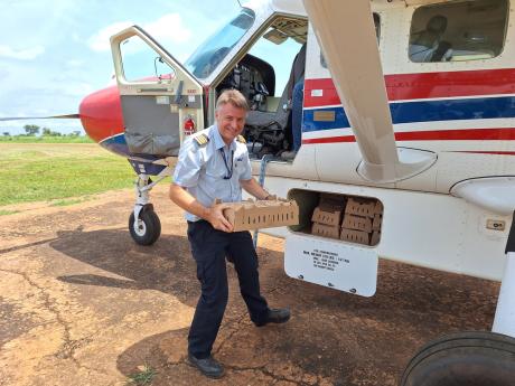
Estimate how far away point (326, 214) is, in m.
3.736
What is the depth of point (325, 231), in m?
3.729
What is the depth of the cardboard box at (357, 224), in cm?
363.1
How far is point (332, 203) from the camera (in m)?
3.961
